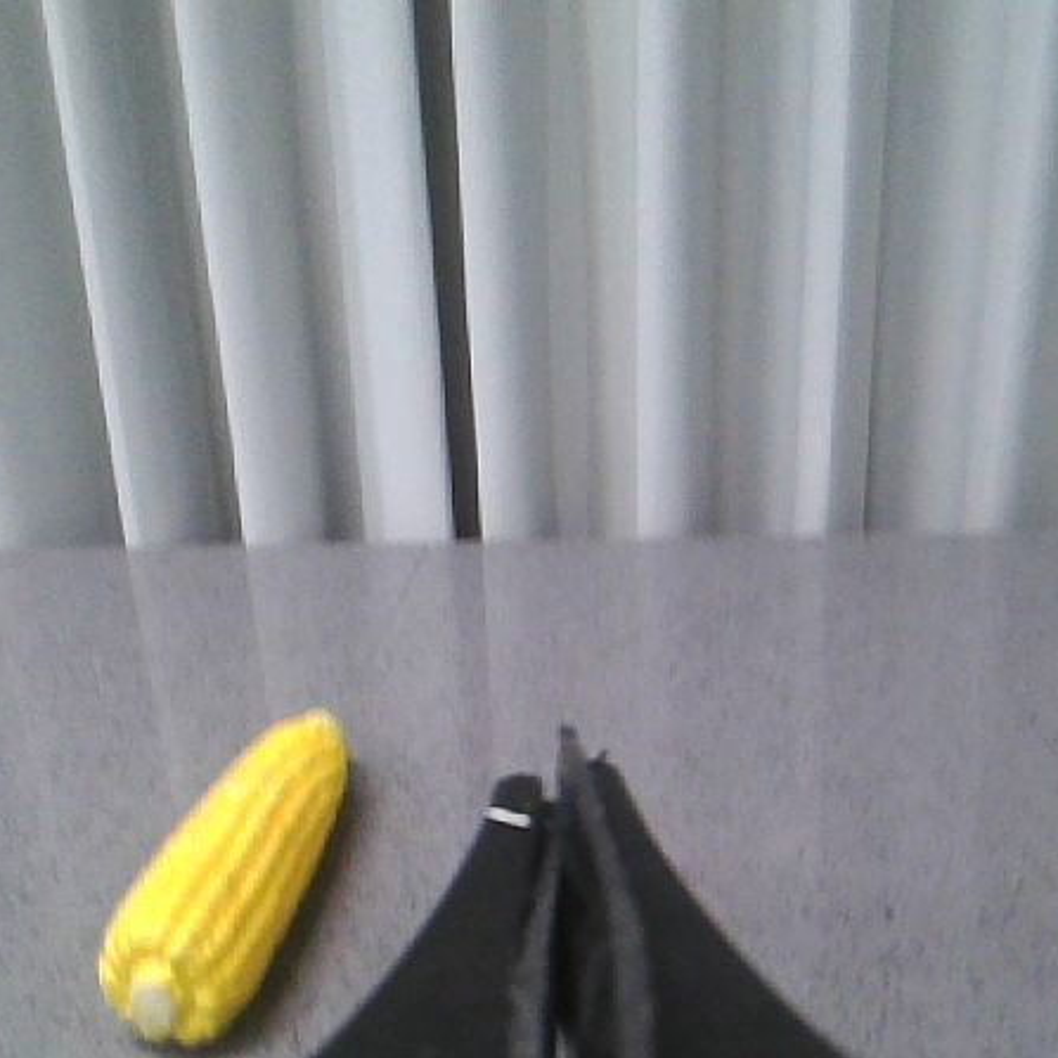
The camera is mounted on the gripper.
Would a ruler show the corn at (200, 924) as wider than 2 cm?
yep

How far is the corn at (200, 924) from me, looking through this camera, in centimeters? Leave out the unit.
36.4

